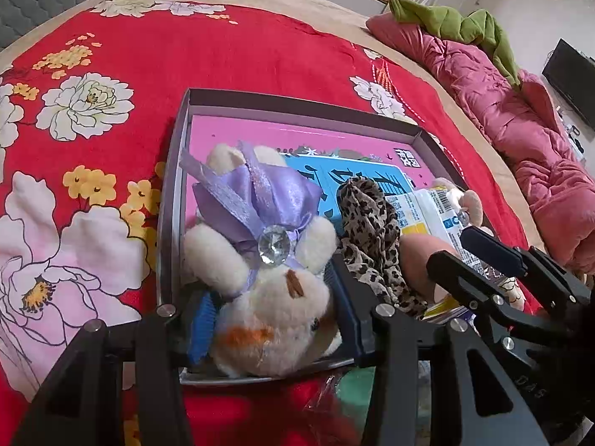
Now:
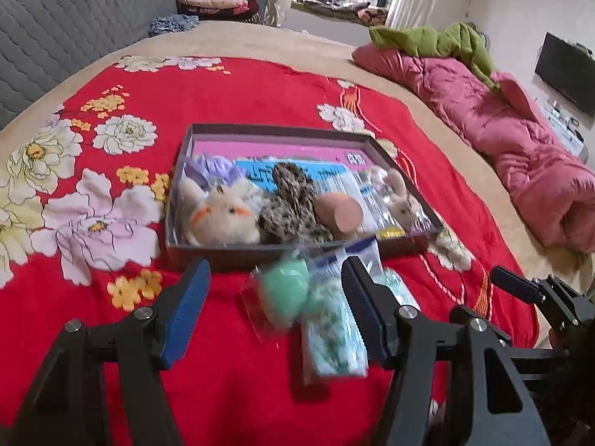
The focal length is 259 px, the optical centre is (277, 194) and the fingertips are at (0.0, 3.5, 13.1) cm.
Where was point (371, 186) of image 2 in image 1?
[456, 217]
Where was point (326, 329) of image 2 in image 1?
out of view
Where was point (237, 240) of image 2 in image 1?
[312, 360]
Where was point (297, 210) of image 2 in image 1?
[384, 271]
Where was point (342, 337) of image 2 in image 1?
out of view
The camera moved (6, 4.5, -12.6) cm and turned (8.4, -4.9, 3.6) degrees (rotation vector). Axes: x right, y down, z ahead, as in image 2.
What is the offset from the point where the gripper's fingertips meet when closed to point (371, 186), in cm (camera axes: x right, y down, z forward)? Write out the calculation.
Match in image 1: (456, 217)
Lens distortion: too large to triangulate
Depth by eye ≈ 29.1 cm
Right of the camera ≈ 11.1 cm
Down from the camera ≈ -0.9 cm
From the fingertips = (right, down, depth) - fingertips = (11.1, -0.9, 29.1) - (0.0, 3.5, 13.1) = (11.1, -4.4, 16.0) cm
Between the fingers? no
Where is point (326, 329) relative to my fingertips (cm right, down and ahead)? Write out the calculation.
Match in image 1: out of view, so can't triangulate
Depth by eye ≈ 16.4 cm
Right of the camera ≈ 3.5 cm
Down from the camera ≈ 9.6 cm
From the fingertips = (right, down, depth) - fingertips = (3.5, 9.6, 16.4) - (0.0, 3.5, 13.1) = (3.5, 6.1, 3.3) cm
Between the fingers? no
